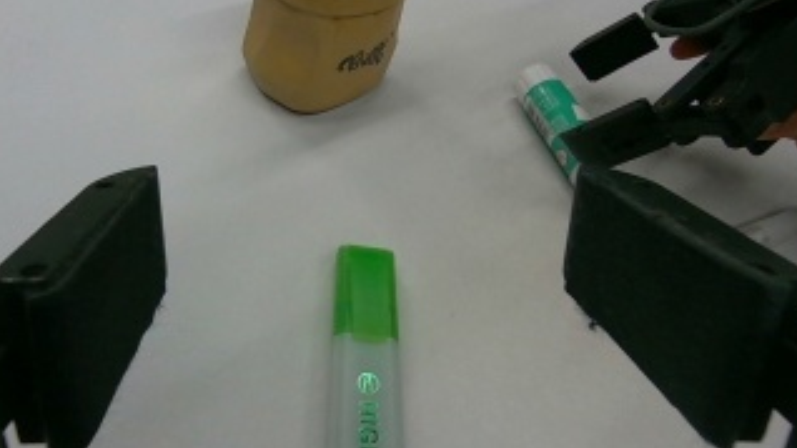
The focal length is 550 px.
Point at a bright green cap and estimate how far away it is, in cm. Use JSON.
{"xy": [364, 289], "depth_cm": 20.7}
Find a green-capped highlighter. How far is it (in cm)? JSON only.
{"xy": [364, 379], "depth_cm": 18.3}
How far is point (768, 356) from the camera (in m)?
0.062
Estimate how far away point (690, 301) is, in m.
0.070
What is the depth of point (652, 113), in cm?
23.0
